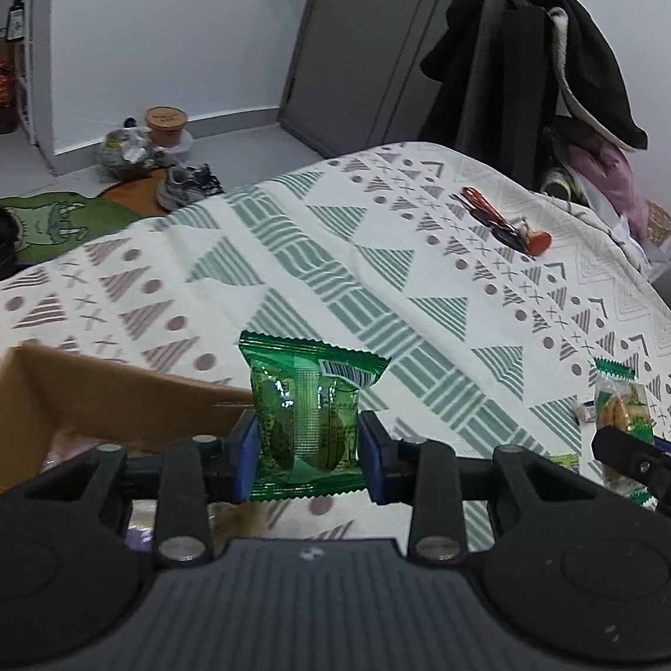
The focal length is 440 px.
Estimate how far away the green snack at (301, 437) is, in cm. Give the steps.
True size: about 5.2 cm
Edges: (293, 496), (315, 340)
Apparent size = sqrt((315 - 293)^2 + (496 - 340)^2) = 158 px
Distance = focal length * true size / apparent size = 440 * 5.2 / 158 = 14.5 cm
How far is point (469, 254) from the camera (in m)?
0.517
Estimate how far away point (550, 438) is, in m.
0.354
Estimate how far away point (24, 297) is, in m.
0.324
